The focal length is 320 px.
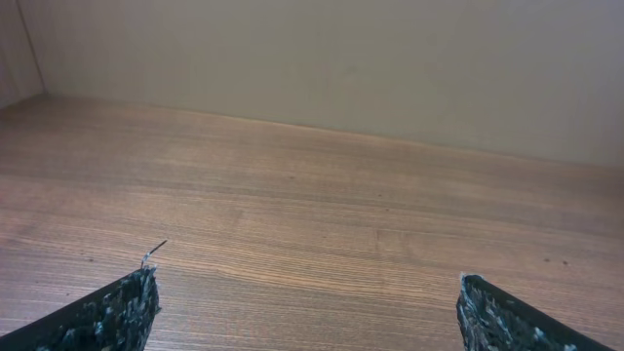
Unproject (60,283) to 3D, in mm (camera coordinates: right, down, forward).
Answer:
(-220, 93, 273)

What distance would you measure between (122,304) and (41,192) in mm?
397

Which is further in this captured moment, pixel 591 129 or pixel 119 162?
pixel 591 129

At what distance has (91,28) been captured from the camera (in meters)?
0.56

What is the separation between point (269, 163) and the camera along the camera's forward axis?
0.49 meters

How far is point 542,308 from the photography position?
0.31 m

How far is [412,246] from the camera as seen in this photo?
0.37m

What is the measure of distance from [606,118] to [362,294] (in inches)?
24.09

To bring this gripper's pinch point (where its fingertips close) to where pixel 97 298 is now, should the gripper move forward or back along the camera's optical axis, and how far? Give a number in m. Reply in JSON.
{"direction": "back", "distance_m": 0.024}

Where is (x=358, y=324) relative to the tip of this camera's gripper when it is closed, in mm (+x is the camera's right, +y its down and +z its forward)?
(41, 95, 180)

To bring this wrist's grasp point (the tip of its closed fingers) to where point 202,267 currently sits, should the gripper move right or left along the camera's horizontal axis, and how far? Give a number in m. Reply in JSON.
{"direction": "left", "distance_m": 0.106}

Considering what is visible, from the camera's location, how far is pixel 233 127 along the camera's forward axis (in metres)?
0.58

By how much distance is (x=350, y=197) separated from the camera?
43.7cm

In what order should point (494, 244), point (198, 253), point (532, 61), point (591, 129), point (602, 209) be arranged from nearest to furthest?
point (198, 253)
point (494, 244)
point (602, 209)
point (532, 61)
point (591, 129)

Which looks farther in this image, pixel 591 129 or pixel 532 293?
pixel 591 129

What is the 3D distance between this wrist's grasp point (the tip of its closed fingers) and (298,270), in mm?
231

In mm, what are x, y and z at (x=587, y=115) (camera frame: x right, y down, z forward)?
(510, -113, 581)

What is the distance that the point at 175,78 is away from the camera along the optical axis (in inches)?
23.60

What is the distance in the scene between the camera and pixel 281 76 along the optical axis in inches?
23.04

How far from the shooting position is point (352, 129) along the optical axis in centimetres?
63.0

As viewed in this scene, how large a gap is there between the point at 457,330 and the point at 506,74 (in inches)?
18.48

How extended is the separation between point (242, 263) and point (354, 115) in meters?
0.39

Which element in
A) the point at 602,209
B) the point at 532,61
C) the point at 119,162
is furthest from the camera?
the point at 532,61

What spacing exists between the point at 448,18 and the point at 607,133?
1.279 feet

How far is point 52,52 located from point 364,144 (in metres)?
0.61

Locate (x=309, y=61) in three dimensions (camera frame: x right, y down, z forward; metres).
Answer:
(-0.006, -0.206, 0.568)

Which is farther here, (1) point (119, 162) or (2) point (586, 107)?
(2) point (586, 107)
